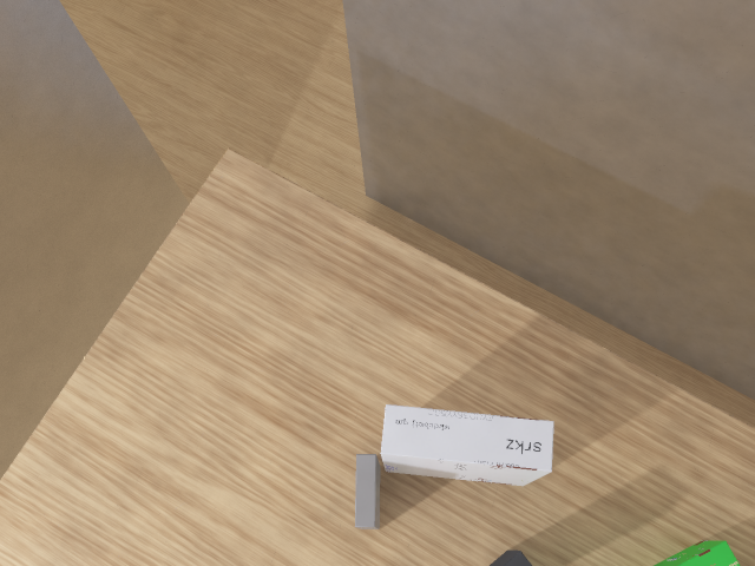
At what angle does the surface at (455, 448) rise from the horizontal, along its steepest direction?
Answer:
~0°
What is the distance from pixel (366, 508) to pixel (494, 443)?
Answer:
~0.128 meters
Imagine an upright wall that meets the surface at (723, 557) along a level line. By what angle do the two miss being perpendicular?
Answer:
~0°
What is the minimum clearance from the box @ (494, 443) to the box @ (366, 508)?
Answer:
~0.006 meters
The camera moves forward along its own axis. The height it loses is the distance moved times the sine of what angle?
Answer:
~73°
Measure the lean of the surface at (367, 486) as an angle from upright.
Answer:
~90°
